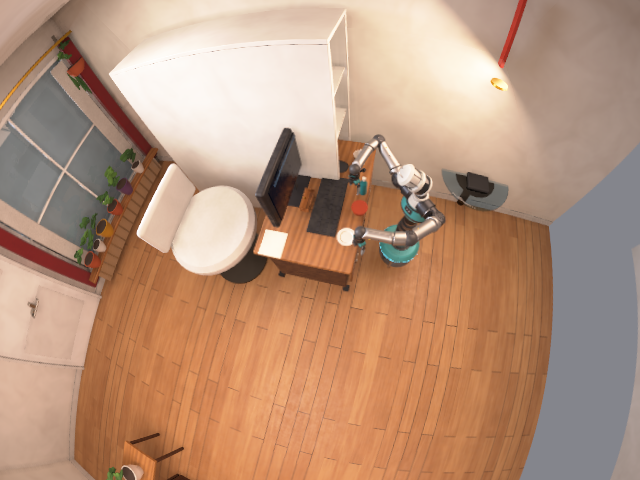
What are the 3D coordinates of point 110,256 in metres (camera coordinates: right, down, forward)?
(-2.715, 0.214, 2.776)

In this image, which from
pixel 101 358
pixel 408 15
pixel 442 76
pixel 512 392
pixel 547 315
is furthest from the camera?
pixel 101 358

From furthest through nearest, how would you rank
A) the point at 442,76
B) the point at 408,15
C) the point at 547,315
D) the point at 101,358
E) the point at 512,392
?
the point at 101,358
the point at 547,315
the point at 512,392
the point at 442,76
the point at 408,15

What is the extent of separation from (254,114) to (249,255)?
5.031 ft

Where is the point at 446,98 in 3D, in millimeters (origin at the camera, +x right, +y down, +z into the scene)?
(941, -1053, 1675)

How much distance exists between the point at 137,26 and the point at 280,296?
2.90 metres

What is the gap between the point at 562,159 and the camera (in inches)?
65.66

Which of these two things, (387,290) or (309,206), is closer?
(309,206)

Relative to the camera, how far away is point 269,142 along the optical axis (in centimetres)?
188.1

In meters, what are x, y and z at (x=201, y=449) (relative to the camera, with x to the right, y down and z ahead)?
(-1.229, 2.173, 2.028)

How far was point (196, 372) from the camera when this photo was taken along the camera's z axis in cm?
236.5

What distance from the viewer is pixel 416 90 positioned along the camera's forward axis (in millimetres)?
1703

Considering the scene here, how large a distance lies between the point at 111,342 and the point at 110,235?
1.35m

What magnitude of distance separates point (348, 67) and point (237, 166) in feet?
4.17

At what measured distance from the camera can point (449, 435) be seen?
1.90 meters

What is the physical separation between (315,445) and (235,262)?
1839 millimetres

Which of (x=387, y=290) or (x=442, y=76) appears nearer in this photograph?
(x=442, y=76)

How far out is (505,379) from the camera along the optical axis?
6.638 feet

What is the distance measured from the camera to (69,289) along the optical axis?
7.390 ft

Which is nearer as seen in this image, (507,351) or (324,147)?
(324,147)

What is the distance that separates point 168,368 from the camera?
239.3cm

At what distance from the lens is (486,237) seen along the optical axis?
102.97 inches

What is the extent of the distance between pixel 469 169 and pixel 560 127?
1012 millimetres
